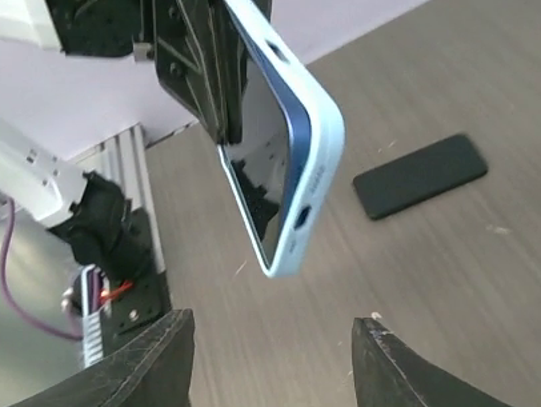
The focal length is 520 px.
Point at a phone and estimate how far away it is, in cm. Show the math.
Position in the image: (452, 163)
Edges: (361, 200), (478, 151)
Span in pixels = √((478 − 361)² + (200 − 151)²) = 127 px
Physical span ≈ 14.5 cm
Distance from the camera = focal length × physical span / span in pixels = 520 × 14.5 / 127 = 59.4 cm
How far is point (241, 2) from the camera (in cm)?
23.1
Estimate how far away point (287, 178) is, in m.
0.175
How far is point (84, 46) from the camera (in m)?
0.375
